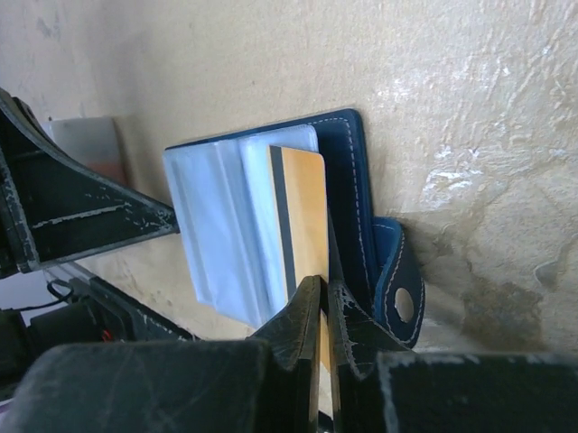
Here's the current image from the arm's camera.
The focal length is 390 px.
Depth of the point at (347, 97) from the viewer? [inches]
5.6 inches

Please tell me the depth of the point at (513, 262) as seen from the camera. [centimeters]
11.0 centimeters

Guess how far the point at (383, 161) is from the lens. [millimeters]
136 millimeters

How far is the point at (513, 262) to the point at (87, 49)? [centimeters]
33.6 centimeters

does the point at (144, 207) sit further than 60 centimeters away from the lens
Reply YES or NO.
NO

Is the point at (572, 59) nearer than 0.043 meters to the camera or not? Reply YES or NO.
NO

